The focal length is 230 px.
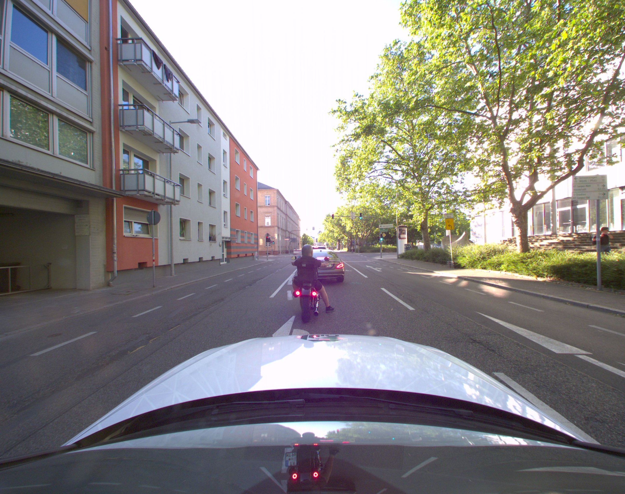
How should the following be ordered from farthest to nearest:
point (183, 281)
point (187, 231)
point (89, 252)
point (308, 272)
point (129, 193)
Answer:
point (187, 231)
point (183, 281)
point (129, 193)
point (89, 252)
point (308, 272)

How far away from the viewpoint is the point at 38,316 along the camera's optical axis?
576cm

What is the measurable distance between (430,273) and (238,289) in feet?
33.3

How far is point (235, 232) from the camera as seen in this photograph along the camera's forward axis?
2353 centimetres

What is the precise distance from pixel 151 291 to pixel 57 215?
473 centimetres

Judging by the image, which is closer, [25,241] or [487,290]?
[487,290]

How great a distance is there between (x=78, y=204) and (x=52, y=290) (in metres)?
3.28

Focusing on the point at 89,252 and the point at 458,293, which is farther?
the point at 89,252

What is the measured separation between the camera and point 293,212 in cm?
7595

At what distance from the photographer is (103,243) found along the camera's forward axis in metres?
9.38

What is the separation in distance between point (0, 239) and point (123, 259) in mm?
4149

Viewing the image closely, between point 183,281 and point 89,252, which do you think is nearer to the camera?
point 89,252

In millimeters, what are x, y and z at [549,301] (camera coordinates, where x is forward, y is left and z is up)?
(6445, -6415, -1528)

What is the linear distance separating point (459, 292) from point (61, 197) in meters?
14.2

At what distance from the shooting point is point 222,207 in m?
20.6

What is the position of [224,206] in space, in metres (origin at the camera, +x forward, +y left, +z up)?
(21.14, 8.34, 3.51)

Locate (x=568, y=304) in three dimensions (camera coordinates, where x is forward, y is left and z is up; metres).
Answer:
(6.14, -6.62, -1.53)

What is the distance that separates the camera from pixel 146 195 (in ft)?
33.4

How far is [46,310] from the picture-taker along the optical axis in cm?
629

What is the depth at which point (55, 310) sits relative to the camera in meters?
6.33

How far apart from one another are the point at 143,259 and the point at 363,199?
63.7 feet

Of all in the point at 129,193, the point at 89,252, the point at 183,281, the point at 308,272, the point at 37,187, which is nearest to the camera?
the point at 308,272

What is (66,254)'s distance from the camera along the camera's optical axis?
9.07 m
